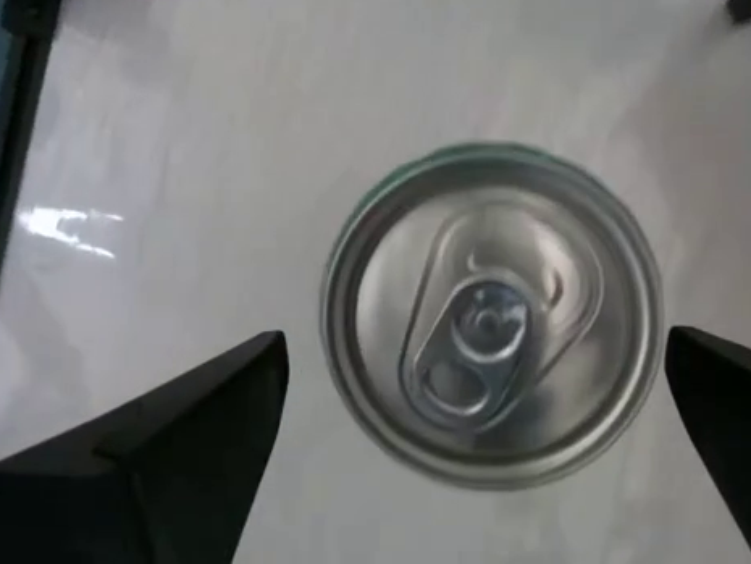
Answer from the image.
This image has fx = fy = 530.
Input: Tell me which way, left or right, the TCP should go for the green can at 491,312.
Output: Pretty sure it's right.
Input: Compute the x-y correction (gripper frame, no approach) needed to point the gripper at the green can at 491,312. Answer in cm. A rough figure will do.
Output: Move 2 centimetres to the right and 3 centimetres down.
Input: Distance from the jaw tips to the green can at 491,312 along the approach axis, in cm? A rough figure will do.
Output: That'd be 9 centimetres.
